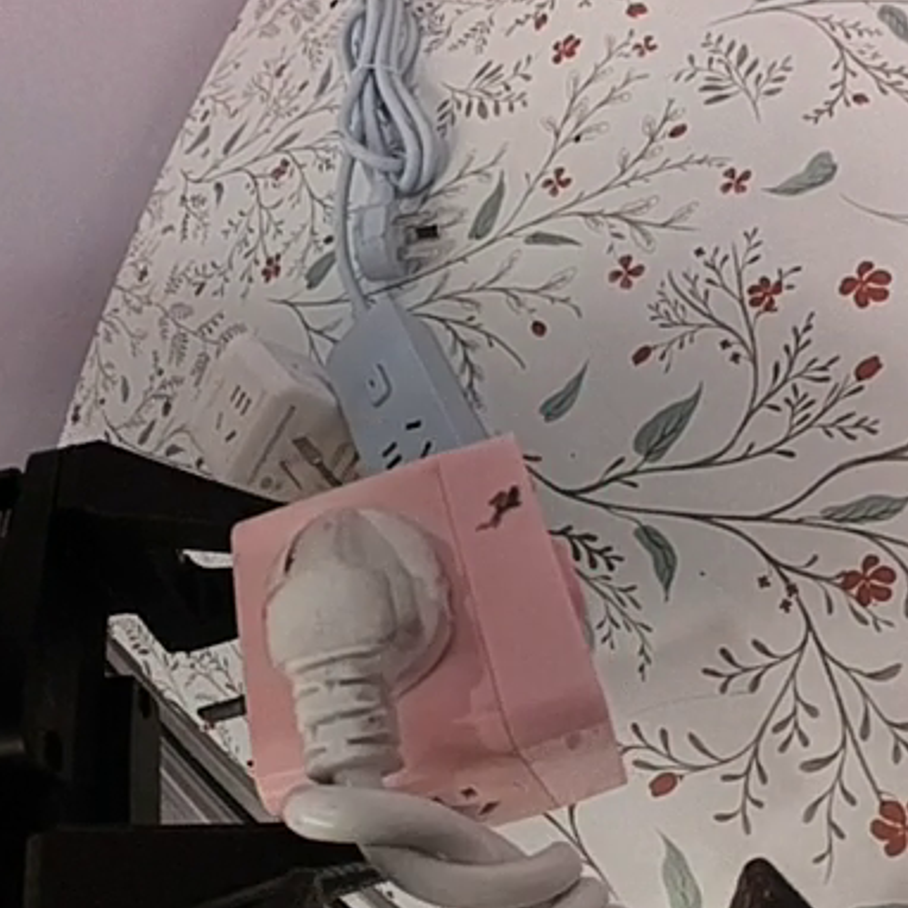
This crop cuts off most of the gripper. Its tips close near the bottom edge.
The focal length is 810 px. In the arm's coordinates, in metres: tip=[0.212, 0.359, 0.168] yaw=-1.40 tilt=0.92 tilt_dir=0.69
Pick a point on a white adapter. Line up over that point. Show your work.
White adapter: pixel (267, 421)
Going straight down, the gripper lands at: (818, 801)
Gap right in the picture ≈ -0.189 m
Gap up in the picture ≈ 0.151 m
Picture right, in the arm's axes = (cos(yaw), sin(yaw)) = (cos(-1.40), sin(-1.40)) = (0.170, -0.985)
Picture up, in the arm's axes = (-sin(yaw), cos(yaw)) = (0.985, 0.170)
Move = gap right × picture right + gap up × picture up = -0.189 × (0.170, -0.985) + 0.151 × (0.985, 0.170) = (0.117, 0.212) m
Goal = tip + move = (0.212, 0.359) + (0.117, 0.212) = (0.329, 0.571) m
Length of the move = √(0.117² + 0.212²) = 0.242 m
Already lined up (within 0.02 m)? 0.242 ≥ 0.02, so no
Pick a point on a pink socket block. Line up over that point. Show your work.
Pink socket block: pixel (500, 681)
Going straight down, the gripper lands at: (818, 801)
Gap right in the picture ≈ -0.017 m
Gap up in the picture ≈ 0.032 m
Picture right, in the arm's axes = (cos(yaw), sin(yaw)) = (cos(-1.40), sin(-1.40)) = (0.170, -0.985)
Picture up, in the arm's axes = (-sin(yaw), cos(yaw)) = (0.985, 0.170)
Move = gap right × picture right + gap up × picture up = -0.017 × (0.170, -0.985) + 0.032 × (0.985, 0.170) = (0.029, 0.022) m
Goal = tip + move = (0.212, 0.359) + (0.029, 0.022) = (0.241, 0.381) m
Length of the move = √(0.029² + 0.022²) = 0.036 m
Already lined up (within 0.02 m)? 0.036 ≥ 0.02, so no
